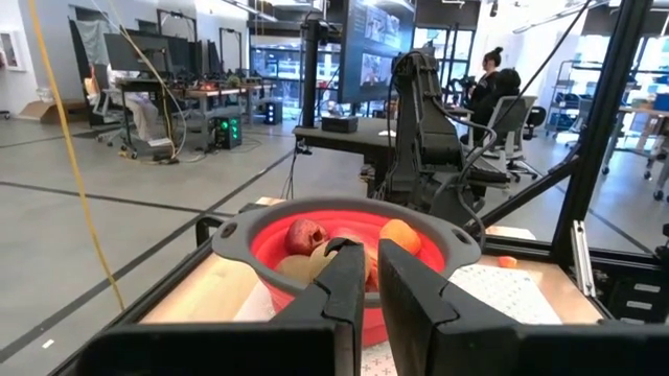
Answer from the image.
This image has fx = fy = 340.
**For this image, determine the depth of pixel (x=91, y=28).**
492.1 centimetres

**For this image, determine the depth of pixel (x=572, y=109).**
487.0 centimetres

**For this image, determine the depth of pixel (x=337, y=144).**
121.2 centimetres

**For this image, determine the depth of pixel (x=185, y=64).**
465.6 centimetres

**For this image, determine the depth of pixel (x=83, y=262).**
204.2 centimetres

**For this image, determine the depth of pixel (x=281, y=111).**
587.3 centimetres

